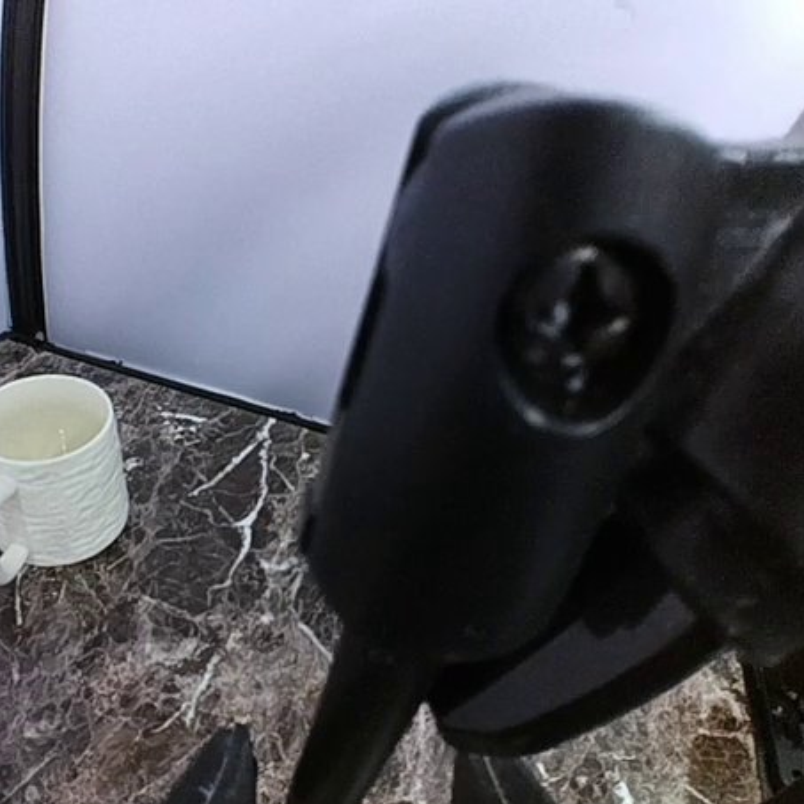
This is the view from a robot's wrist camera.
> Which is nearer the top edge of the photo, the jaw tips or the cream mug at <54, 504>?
The cream mug at <54, 504>.
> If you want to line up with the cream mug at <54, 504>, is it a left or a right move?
Left!
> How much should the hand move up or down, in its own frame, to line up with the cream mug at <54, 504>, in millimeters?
84 mm down.
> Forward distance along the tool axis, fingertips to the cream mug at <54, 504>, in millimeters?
Roughly 213 mm.
